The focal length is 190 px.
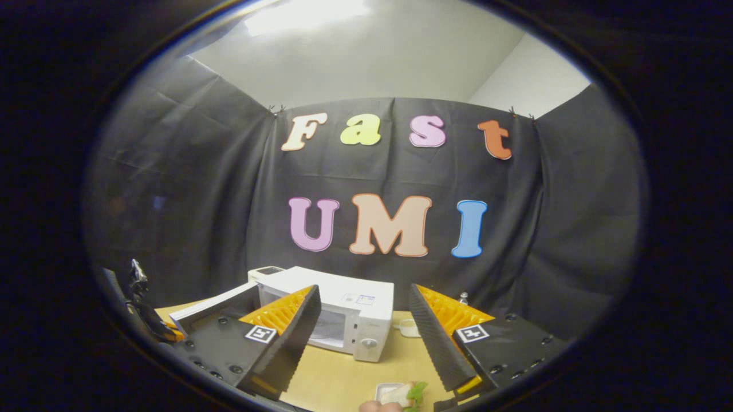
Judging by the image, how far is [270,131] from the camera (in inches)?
41.93

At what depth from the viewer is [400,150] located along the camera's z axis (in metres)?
0.907

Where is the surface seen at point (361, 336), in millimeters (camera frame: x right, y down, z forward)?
(-17, 382, 382)

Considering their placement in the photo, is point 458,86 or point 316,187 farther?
point 458,86

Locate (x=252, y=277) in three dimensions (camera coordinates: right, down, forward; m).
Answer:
(-0.411, 0.274, 0.525)

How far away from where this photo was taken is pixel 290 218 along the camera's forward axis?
943 millimetres

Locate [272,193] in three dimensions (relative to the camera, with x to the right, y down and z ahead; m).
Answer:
(-0.550, -0.110, 0.972)

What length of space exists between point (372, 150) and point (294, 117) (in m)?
0.675

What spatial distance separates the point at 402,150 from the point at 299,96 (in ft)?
6.885

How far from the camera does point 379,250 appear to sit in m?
0.870

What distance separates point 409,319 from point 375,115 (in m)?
1.250

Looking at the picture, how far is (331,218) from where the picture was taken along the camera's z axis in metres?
0.916

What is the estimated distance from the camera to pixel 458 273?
0.787 m

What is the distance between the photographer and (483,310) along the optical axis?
0.738 meters

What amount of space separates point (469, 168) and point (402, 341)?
947mm

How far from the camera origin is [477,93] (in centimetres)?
157.4

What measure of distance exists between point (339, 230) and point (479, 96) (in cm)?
238.9

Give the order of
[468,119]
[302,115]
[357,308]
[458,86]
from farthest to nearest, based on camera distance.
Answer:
[458,86] > [302,115] > [468,119] > [357,308]

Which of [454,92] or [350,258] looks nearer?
[350,258]

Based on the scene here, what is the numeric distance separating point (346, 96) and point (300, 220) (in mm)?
2105

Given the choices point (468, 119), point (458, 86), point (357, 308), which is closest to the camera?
point (357, 308)

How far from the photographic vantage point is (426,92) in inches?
72.61
